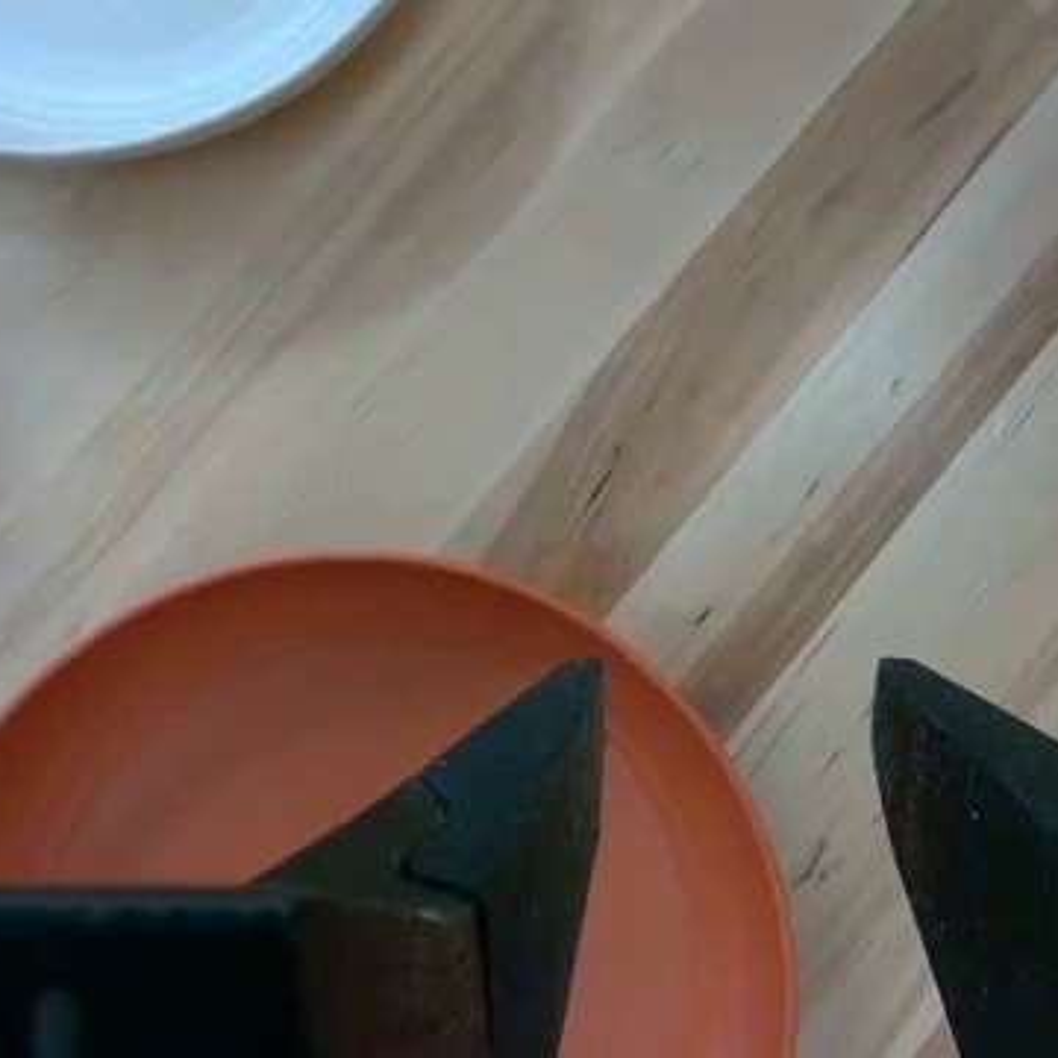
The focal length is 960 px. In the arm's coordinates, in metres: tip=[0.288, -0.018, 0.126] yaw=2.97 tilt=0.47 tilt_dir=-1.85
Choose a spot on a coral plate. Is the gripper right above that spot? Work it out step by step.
Coral plate: at (307, 794)
Going straight down, the gripper lands at: (676, 674)
Offset right in the picture ≈ -0.092 m
Offset up in the picture ≈ -0.030 m
Picture right, in the arm's axes = (cos(yaw), sin(yaw)) = (cos(2.97), sin(2.97)) = (-0.985, 0.171)
Picture up, in the arm's axes = (-sin(yaw), cos(yaw)) = (-0.171, -0.985)
Move = offset right * picture right + offset up * picture up = -0.092 * (-0.985, 0.171) + (-0.030) * (-0.171, -0.985) = (0.096, 0.014) m
Target = tip + move = (0.288, -0.018) + (0.096, 0.014) = (0.384, -0.004) m
Distance to move = sqrt(0.096^2 + 0.014^2) = 0.097 m
Lined up (within 0.02 m)? 0.097 >= 0.02, so no
